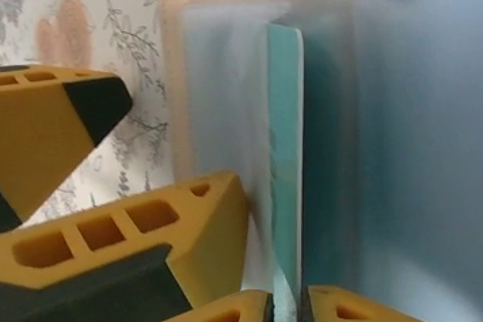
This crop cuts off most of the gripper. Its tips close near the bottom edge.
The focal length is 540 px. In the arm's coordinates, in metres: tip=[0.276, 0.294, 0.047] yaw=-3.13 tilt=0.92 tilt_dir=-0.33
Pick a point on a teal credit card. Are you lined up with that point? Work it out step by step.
Teal credit card: at (285, 40)
Going straight down, the gripper lands at: (401, 263)
Error right in the image ≈ -0.012 m
Error up in the image ≈ 0.046 m
Image right, in the arm's axes = (cos(yaw), sin(yaw)) = (cos(-3.13), sin(-3.13)) = (-1.000, -0.012)
Image up, in the arm's axes = (-sin(yaw), cos(yaw)) = (0.012, -1.000)
Move = error right × image right + error up × image up = -0.012 × (-1.000, -0.012) + 0.046 × (0.012, -1.000) = (0.013, -0.046) m
New position = tip + move = (0.276, 0.294) + (0.013, -0.046) = (0.289, 0.248) m
Length of the move = √(0.013² + (-0.046)²) = 0.048 m
Lined up (within 0.02 m)? 0.048 ≥ 0.02, so no
